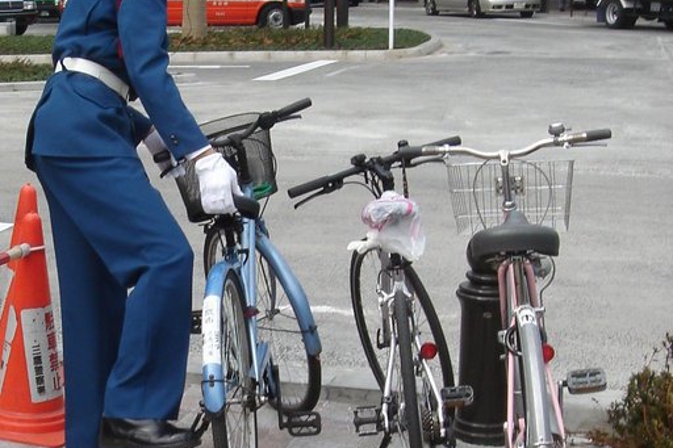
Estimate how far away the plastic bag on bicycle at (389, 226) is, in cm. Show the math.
Opposite edges: (393, 191), (393, 253)
True span ≈ 21.1 cm
Span in the image = 253 − 191 = 62 px
Focal length ≈ 1470 px
Depth = focal length × true span ÷ span in the image = 1470 × 21.1 ÷ 62 = 500.3 cm
